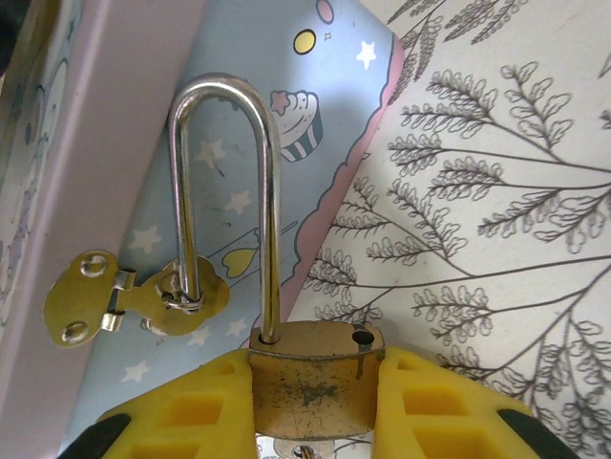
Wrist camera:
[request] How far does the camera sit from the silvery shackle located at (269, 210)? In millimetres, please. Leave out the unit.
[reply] 75
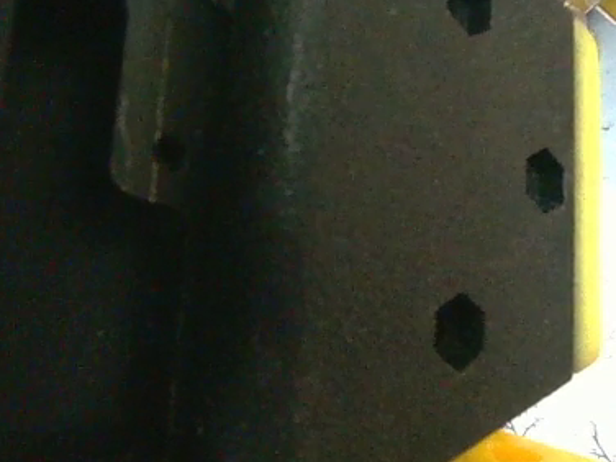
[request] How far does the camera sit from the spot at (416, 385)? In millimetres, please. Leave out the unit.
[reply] 47
